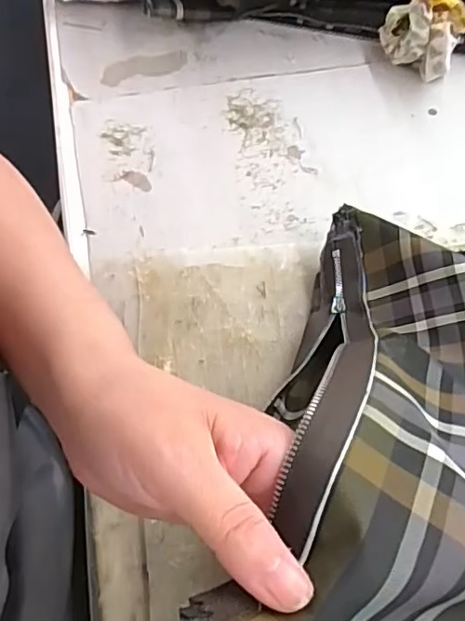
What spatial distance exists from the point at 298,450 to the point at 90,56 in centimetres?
44.0

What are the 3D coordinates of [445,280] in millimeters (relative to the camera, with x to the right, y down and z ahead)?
(122, -17, 323)

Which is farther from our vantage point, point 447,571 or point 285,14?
point 285,14

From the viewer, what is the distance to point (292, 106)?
47.9 centimetres

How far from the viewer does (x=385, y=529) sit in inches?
6.88

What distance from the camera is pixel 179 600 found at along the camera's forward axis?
292 millimetres

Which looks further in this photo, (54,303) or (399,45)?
(399,45)

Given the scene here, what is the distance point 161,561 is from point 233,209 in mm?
249

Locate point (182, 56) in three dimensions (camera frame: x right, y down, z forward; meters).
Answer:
(-0.043, -0.221, 0.502)

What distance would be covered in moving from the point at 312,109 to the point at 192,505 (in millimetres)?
393

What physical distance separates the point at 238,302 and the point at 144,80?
23.1 centimetres

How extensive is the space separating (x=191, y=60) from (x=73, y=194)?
0.17m

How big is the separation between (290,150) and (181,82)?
0.12 m

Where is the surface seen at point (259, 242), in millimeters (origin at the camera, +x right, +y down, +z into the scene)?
(20, -49, 412)

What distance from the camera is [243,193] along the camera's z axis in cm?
43.2

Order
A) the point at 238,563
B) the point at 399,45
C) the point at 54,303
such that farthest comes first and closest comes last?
the point at 399,45 → the point at 54,303 → the point at 238,563

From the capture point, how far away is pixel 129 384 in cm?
20.9

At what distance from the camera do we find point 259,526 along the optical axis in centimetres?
17.1

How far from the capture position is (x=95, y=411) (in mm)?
199

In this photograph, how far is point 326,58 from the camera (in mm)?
513

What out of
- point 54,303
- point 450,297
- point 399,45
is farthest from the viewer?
point 399,45

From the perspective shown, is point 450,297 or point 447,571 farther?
point 450,297

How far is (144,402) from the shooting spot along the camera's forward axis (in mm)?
197
